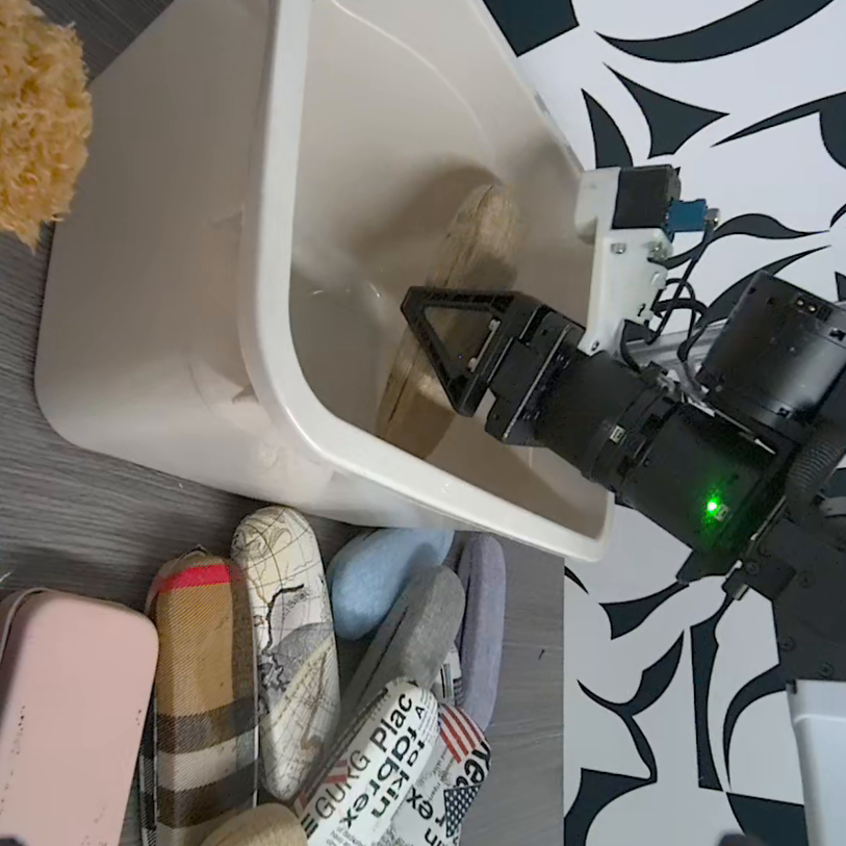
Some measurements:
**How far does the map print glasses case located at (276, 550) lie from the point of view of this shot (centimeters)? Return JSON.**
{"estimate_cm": 39.3}

